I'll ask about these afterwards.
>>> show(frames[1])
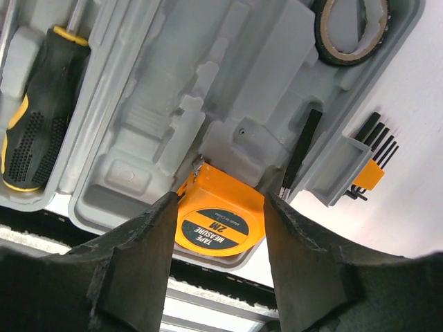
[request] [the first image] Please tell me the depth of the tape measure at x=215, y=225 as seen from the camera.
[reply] 0.161 m
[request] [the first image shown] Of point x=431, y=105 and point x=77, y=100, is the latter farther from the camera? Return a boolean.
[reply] false
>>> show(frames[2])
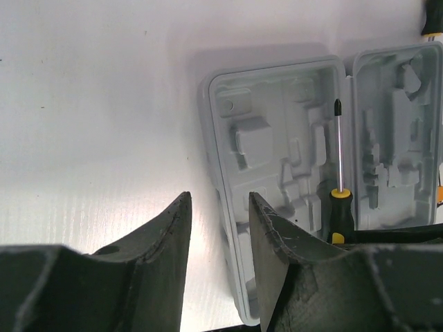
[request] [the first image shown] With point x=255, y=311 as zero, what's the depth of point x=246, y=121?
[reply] -0.092 m
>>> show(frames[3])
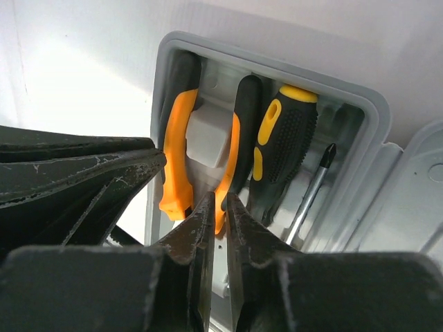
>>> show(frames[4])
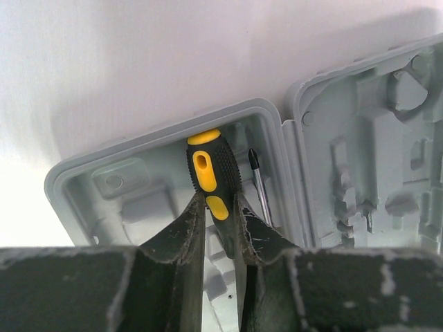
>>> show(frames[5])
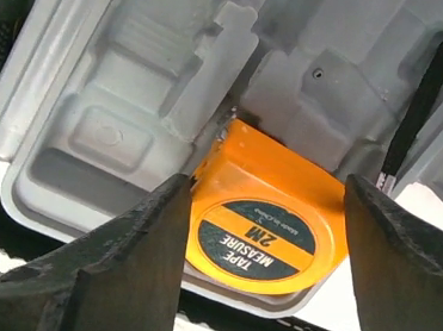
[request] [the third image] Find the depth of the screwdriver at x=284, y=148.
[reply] 0.127 m
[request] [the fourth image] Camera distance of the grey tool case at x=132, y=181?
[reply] 0.149 m
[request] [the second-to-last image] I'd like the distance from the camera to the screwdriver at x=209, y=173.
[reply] 0.130 m
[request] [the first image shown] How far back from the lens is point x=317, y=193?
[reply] 0.165 m
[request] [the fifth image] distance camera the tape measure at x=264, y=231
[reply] 0.159 m
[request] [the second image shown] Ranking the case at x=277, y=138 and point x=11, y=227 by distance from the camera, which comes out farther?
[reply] the case at x=277, y=138
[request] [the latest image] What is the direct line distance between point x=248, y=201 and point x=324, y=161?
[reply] 0.033 m
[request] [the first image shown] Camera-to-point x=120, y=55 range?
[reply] 0.124 m
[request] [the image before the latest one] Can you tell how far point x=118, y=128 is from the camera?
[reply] 0.144 m
